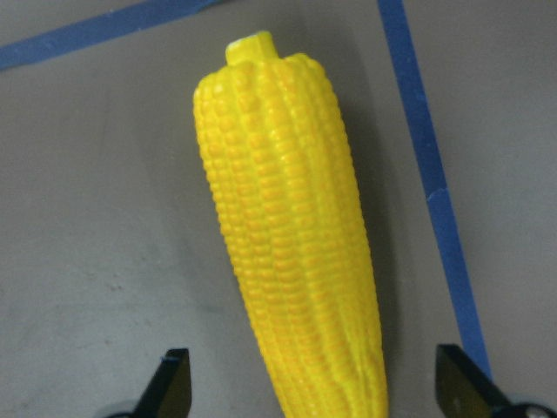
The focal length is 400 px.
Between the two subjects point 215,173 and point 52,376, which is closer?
point 215,173

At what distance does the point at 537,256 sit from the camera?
0.18m

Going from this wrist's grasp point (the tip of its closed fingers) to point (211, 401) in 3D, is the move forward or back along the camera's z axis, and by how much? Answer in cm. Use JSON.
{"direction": "forward", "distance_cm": 2.5}

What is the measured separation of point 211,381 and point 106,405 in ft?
0.16

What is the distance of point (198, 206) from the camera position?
0.562 ft

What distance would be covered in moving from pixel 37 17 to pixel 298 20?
10.3 centimetres

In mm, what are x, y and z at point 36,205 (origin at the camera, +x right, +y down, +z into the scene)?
(-102, -2, 169)

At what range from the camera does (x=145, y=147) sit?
16.7cm

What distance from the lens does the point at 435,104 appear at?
0.17 meters

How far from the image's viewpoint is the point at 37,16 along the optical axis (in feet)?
0.52

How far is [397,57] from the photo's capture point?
0.537ft

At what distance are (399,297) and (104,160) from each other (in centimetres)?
14.0

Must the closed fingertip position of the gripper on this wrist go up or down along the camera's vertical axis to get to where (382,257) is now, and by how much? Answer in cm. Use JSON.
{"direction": "up", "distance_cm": 3.7}

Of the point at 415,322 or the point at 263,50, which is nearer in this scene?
the point at 263,50

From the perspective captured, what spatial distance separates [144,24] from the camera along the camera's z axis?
159 mm

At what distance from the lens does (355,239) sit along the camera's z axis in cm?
13.8

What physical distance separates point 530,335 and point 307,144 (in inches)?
5.69

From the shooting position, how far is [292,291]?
0.13m

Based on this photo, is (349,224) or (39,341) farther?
(39,341)

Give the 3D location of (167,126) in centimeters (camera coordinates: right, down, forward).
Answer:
(-4.6, -3.4, 16.6)

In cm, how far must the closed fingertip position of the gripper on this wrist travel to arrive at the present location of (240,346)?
3.7

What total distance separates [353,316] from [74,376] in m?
0.13

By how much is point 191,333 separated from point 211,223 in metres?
0.05

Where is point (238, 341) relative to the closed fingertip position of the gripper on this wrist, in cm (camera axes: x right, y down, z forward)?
(-3.1, 0.1, 2.1)

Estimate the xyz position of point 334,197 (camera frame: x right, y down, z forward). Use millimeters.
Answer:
(18, -4, 131)
